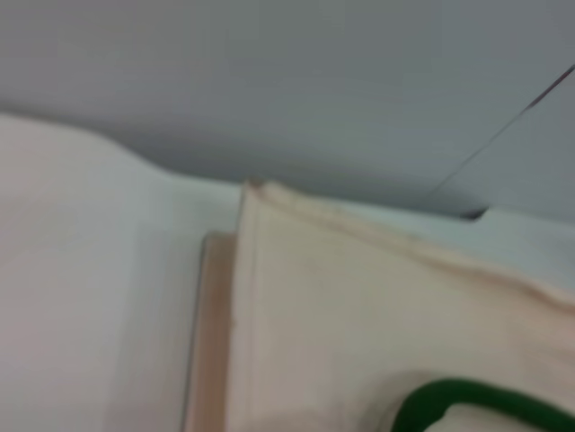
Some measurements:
**Question:** The spot at pixel <278, 94> or the spot at pixel <79, 411>: which one is nearer the camera?
**Answer:** The spot at pixel <79, 411>

**Question:** Guess how far the spot at pixel <208, 172> is from the lens.
**Answer:** About 16.0 inches

**Question:** Estimate the real-world distance between the spot at pixel <202, 175> and the spot at pixel <334, 156>.
**Answer:** About 3.9 inches

**Question:** Tell me the distance from the viewpoint to the spot at pixel <296, 205>.
**Answer:** About 13.3 inches

**Question:** Checking: how far is the spot at pixel <334, 156> from my camera right now?
**Answer:** About 16.1 inches

**Question:** Tell me the distance between the camera and the spot at pixel <202, 175>.
**Answer:** About 16.0 inches

**Question:** What distance is there between the spot at pixel <118, 35> and the spot at pixel <79, 411>?
**Answer:** About 7.7 inches

